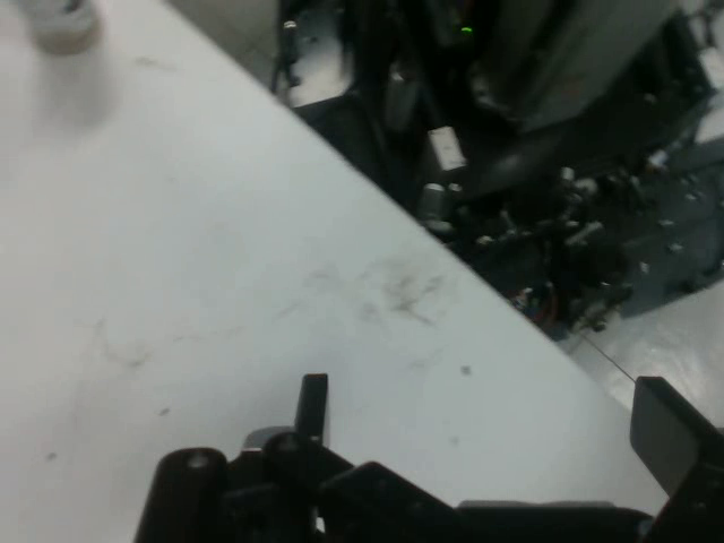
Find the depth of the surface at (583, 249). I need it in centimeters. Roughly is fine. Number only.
77
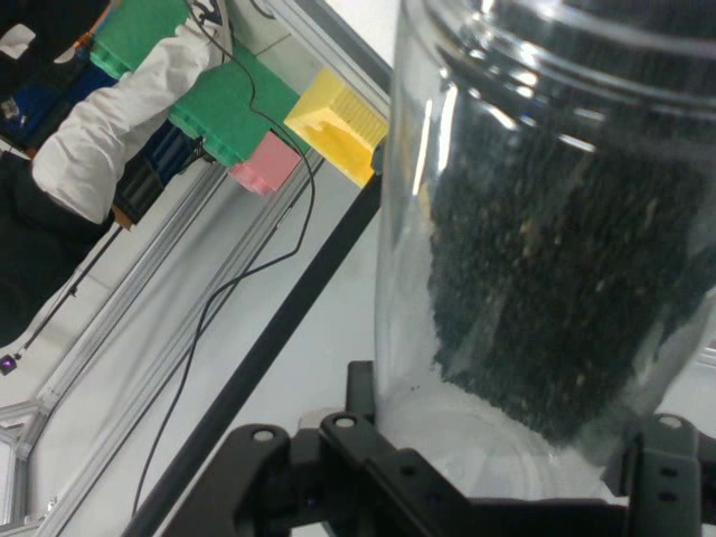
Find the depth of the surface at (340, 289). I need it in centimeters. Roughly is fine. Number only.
159
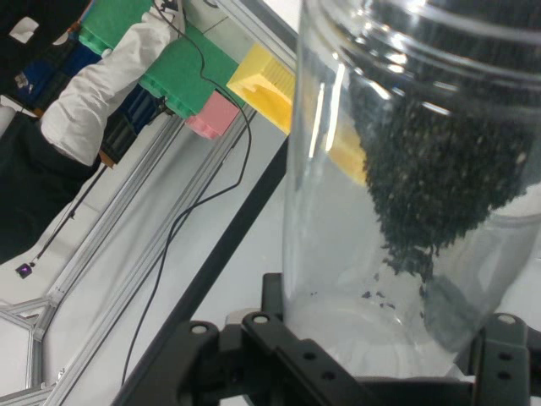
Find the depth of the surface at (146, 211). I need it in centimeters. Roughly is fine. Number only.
269
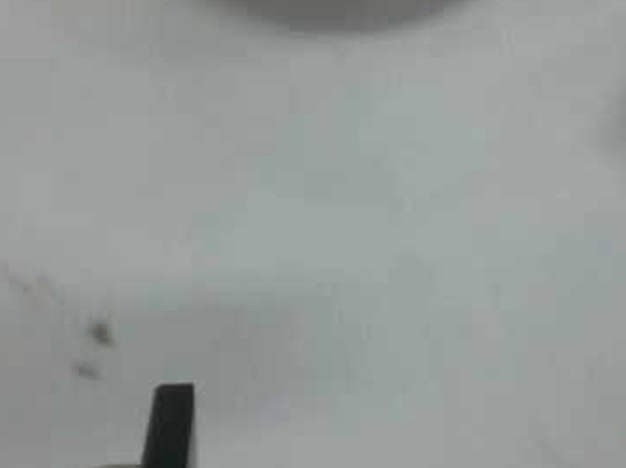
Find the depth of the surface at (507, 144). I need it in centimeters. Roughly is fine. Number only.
35
